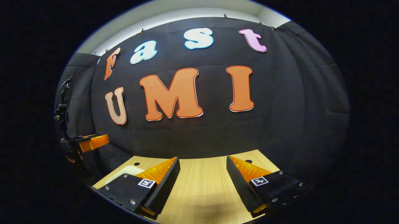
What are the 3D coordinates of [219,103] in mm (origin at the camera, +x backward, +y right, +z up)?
(-562, 114, 73)

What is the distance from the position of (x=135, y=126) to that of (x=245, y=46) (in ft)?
3.241

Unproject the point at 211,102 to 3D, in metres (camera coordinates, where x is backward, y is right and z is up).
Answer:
(-0.560, 0.065, 0.078)

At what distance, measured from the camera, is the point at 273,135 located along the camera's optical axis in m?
0.608

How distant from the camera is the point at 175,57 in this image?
0.492 m

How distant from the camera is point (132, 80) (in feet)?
1.704

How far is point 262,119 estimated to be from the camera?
23.22 inches

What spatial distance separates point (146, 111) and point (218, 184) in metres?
0.640

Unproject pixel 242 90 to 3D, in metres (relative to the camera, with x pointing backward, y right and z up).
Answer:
(-0.542, 0.257, 0.167)

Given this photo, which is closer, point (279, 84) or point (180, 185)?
point (180, 185)

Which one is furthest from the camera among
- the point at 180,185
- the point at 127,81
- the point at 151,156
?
the point at 151,156

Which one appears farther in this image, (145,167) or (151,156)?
(151,156)

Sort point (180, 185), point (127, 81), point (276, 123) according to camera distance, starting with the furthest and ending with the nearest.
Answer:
point (276, 123) > point (127, 81) > point (180, 185)

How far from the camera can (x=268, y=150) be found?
63.5 centimetres

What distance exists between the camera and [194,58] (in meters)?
0.495

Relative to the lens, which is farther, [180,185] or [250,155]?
[250,155]

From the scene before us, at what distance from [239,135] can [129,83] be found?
84.9cm

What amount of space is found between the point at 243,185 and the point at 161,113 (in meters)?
0.580

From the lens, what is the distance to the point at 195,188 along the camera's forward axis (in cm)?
37.6

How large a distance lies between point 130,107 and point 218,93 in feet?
1.893

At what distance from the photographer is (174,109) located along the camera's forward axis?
56.5 centimetres

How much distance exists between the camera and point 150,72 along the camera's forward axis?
0.511 m

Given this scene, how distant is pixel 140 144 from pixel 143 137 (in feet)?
0.292
